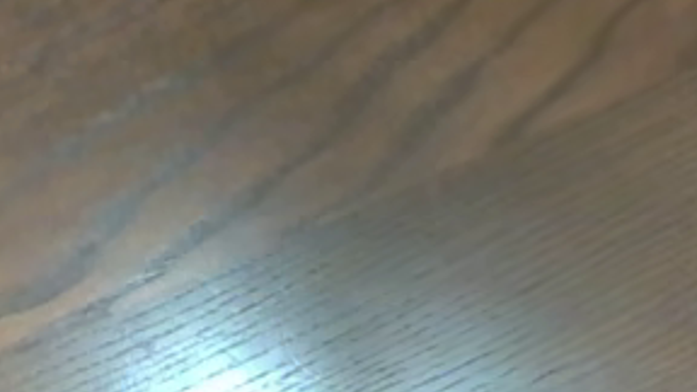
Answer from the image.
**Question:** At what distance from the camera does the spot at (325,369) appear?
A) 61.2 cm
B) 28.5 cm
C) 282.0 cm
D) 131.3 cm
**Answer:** B

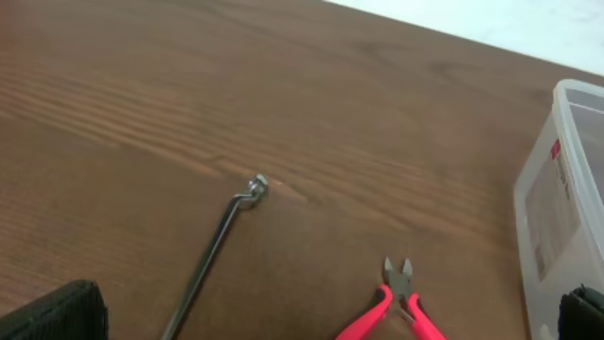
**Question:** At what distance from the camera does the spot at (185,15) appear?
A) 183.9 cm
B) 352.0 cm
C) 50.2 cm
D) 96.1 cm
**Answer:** C

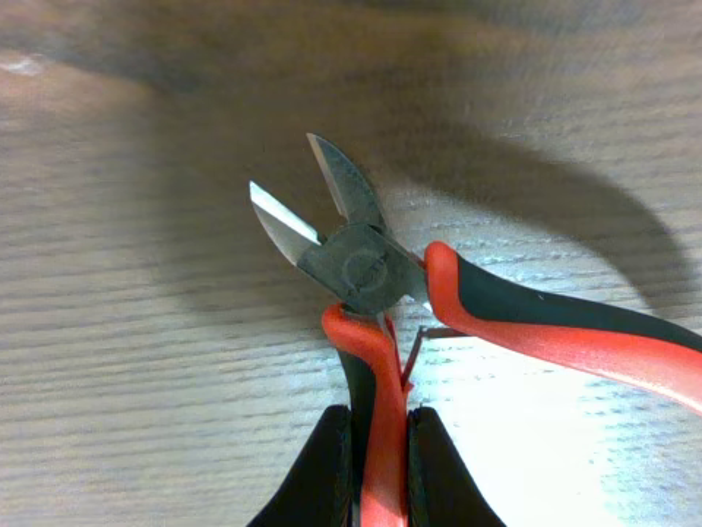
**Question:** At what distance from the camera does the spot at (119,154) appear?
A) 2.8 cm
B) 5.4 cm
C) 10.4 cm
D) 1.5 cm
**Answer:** C

